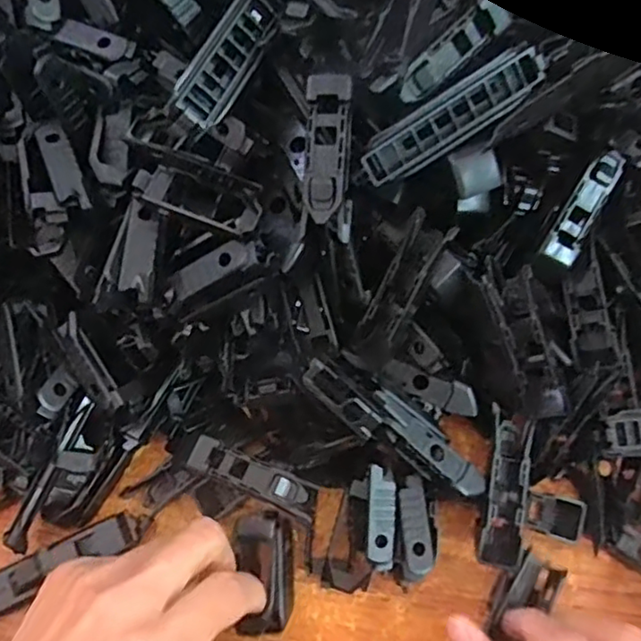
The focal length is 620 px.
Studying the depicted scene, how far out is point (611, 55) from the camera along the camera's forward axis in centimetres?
23.5

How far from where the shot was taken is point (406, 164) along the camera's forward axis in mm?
239

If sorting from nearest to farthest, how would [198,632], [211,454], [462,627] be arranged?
[198,632]
[462,627]
[211,454]

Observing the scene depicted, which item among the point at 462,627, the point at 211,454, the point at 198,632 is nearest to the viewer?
the point at 198,632

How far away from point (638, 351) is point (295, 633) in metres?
0.212

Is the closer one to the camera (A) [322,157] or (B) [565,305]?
(A) [322,157]

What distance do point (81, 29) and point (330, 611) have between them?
0.273 m

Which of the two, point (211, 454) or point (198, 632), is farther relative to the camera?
point (211, 454)

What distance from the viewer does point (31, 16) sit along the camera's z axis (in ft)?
0.837

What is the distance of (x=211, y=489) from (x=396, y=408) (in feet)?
0.314

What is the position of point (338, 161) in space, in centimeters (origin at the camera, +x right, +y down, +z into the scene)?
(0.7, -5.9, 22.9)

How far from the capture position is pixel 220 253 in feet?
0.795

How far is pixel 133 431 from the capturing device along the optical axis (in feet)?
0.915

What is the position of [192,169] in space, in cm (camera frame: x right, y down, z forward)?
(-5.1, -5.9, 24.5)

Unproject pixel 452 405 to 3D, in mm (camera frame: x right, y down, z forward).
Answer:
(60, 39, 281)

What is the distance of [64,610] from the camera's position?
0.726ft

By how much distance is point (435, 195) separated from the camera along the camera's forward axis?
0.896 feet

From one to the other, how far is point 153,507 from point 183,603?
0.072 m

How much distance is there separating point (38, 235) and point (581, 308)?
0.240 meters

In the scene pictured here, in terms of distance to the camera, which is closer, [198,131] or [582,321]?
[198,131]

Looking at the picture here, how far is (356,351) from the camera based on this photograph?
0.279 meters

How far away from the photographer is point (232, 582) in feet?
0.781

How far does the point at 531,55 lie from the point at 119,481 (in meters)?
0.257
